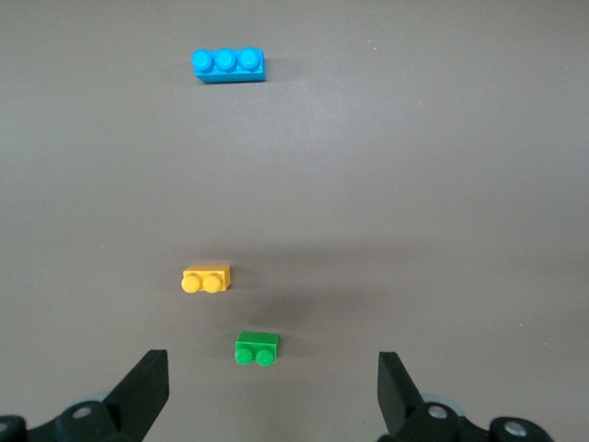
- Which half of the photo would you search to find the yellow block near (206,278), left or right?
- left
- If the robot grabbed at the view's centre and missed the yellow block near (206,278), which way should the next attempt move, left or right?
- left
